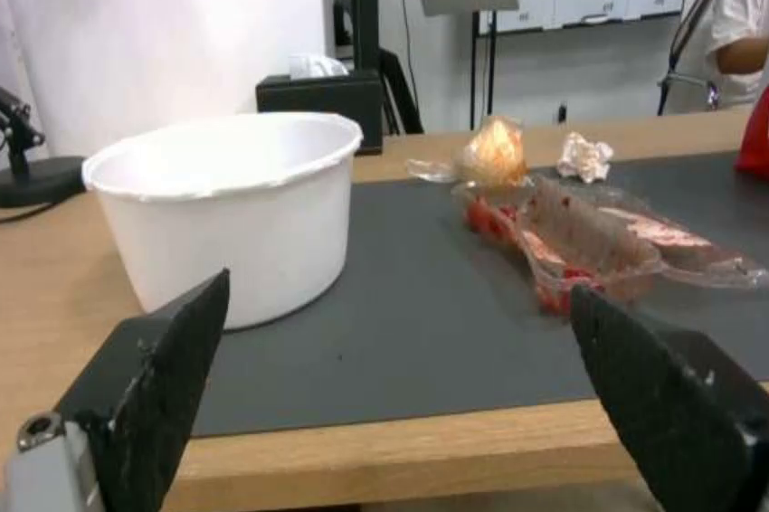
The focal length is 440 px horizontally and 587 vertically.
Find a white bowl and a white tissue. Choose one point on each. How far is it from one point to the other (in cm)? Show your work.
White bowl: pixel (242, 194), depth ≈ 28.4 cm
White tissue: pixel (585, 159), depth ≈ 55.2 cm
Offset in the image plane ≈ 37.2 cm
Depth offset = 55.2 - 28.4 = 26.8 cm
Total distance = √(offset in the image plane² + depth offset²) = √(37.2² + 26.8²) = 45.8 cm
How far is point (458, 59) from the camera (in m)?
2.887
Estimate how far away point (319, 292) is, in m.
0.362
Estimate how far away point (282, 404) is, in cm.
27.2
